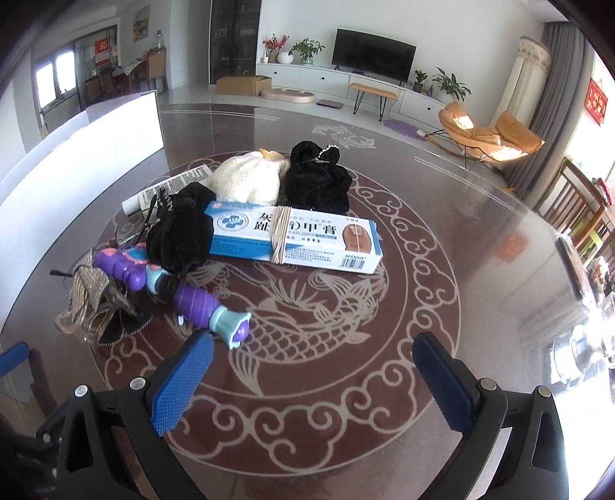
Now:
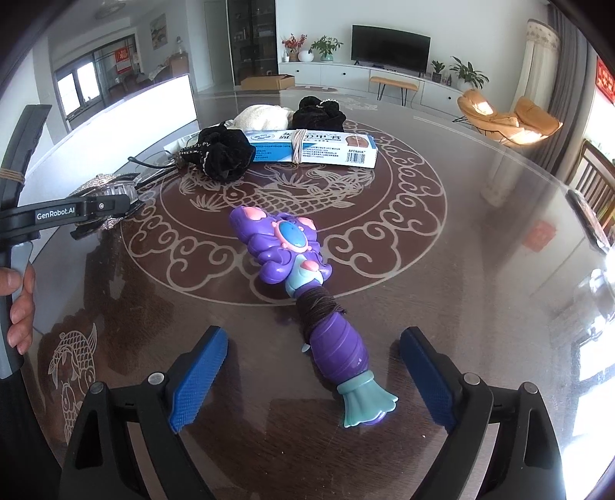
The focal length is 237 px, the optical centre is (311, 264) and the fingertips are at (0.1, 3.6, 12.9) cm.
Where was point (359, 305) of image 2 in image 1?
[378, 462]
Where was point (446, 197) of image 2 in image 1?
[459, 302]
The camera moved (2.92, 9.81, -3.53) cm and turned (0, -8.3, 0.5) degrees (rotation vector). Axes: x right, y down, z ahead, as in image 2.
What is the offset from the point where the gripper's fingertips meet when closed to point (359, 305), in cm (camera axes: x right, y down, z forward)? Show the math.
In image 1: (378, 462)
Lens distortion: too large to triangulate
Depth ≈ 13.2 cm
Right of the camera = (x − centre x) × depth / focal length = (359 − 311) × 13.2 / 237 = 2.7 cm
Down from the camera = (y − centre y) × depth / focal length = (305 − 264) × 13.2 / 237 = 2.3 cm
Offset = (right, down, depth) − fingertips = (2.7, 2.3, 13.2) − (0.1, 3.6, 12.9) = (2.6, -1.3, 0.3) cm
Between the fingers? maybe
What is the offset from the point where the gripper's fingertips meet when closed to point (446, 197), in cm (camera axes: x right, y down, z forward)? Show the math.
In image 1: (459, 302)
Lens distortion: too large to triangulate
Depth ≈ 19.7 cm
Right of the camera ≈ 13.1 cm
Down from the camera ≈ -6.5 cm
Offset = (right, down, depth) − fingertips = (13.1, -6.5, 19.7) − (0.1, 3.6, 12.9) = (13.0, -10.1, 6.8) cm
Between the fingers? no
